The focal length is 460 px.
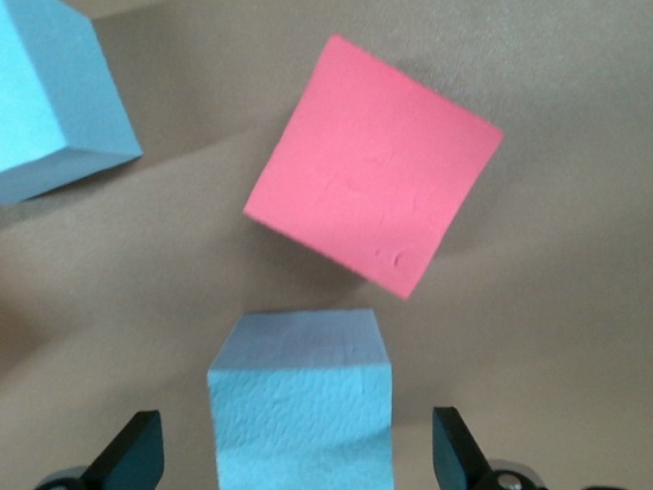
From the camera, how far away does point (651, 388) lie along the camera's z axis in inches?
8.26

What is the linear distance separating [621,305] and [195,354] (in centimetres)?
19.4

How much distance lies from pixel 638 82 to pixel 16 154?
0.769 feet

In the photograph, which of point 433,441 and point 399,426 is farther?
point 399,426

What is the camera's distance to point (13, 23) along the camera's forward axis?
135 mm

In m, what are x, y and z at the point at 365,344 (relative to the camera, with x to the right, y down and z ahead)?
(0.014, 0.037, 0.168)

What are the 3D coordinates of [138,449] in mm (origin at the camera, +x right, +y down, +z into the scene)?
(-54, 58, 130)

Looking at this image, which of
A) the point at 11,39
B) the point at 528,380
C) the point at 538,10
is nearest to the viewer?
the point at 11,39

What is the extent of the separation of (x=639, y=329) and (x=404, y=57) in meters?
0.161

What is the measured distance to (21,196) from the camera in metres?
0.187

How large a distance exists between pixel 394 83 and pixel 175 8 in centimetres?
10.9

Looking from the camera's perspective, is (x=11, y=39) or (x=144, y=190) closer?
(x=11, y=39)

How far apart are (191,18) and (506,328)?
190 millimetres

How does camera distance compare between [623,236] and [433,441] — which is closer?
[433,441]

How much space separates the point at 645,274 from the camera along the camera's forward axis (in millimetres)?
202

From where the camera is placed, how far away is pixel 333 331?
18.1 centimetres

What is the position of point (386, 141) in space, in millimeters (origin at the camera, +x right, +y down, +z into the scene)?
(18, -31, 138)

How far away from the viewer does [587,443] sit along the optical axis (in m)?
0.214

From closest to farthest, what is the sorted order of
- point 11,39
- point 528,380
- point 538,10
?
point 11,39, point 538,10, point 528,380

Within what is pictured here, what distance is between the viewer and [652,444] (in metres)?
0.214

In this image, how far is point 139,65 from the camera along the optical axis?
191 mm

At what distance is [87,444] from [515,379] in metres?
0.203

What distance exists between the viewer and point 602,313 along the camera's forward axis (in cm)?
20.5
